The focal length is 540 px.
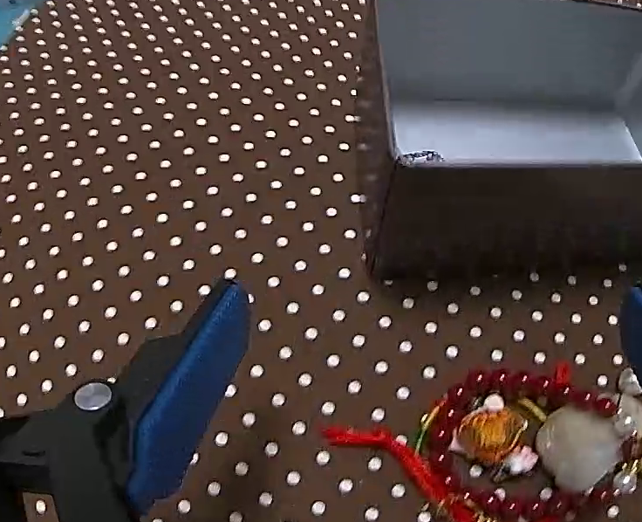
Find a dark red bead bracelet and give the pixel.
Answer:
(512, 445)

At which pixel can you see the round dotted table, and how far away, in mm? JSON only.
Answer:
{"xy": [226, 105], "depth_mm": 237}

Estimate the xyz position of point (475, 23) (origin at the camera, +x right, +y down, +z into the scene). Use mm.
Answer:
(65, -101, 206)

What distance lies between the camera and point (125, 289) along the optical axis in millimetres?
191

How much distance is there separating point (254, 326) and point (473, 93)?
0.151 m

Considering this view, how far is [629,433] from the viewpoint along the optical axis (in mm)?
159

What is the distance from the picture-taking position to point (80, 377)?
17.4 cm

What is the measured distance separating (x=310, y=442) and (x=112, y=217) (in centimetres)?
11.3

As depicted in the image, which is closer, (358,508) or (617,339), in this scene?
(358,508)

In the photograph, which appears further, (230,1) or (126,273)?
(230,1)

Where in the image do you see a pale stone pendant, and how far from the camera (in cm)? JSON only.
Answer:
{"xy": [578, 441], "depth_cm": 15.7}

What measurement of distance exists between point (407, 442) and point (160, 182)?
0.450 feet

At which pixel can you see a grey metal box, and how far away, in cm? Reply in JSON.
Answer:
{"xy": [556, 183], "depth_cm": 15.3}

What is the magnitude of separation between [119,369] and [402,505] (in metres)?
0.102

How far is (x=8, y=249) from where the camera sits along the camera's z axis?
0.640 ft

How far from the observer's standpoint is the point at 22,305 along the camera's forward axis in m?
0.185

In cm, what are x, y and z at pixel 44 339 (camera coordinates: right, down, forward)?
(-10.3, 3.3, 17.9)

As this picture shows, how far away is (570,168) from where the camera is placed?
14.5 cm

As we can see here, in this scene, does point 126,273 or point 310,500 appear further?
point 126,273

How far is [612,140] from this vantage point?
233 mm

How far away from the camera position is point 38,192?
0.209m
